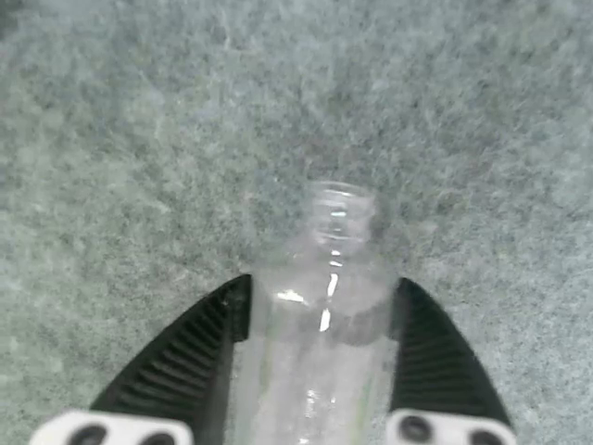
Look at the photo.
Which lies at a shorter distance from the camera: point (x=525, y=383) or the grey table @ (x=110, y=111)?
the grey table @ (x=110, y=111)
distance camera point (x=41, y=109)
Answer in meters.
0.119 meters
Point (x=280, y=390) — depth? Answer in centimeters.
14.5 centimeters
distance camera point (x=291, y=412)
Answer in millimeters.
148 millimeters
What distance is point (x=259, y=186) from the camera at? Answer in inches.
5.2 inches
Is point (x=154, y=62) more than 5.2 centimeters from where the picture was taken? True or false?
true
